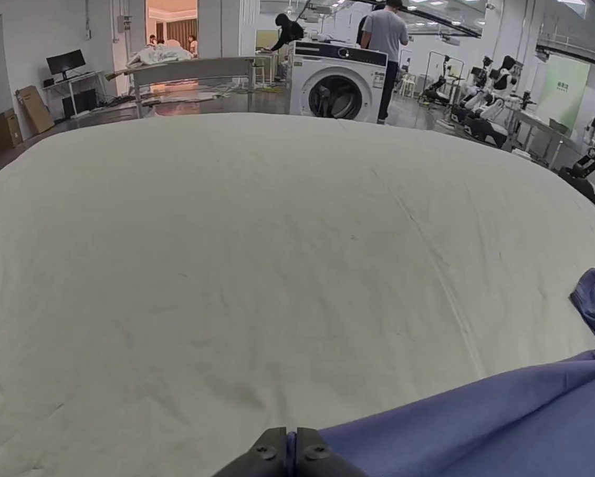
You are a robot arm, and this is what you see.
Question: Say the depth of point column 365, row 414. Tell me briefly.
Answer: Its depth is about 0.173 m.

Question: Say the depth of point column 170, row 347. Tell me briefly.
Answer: Its depth is about 0.202 m.

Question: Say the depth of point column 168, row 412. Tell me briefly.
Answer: Its depth is about 0.160 m.

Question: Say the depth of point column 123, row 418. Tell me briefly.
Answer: Its depth is about 0.150 m.

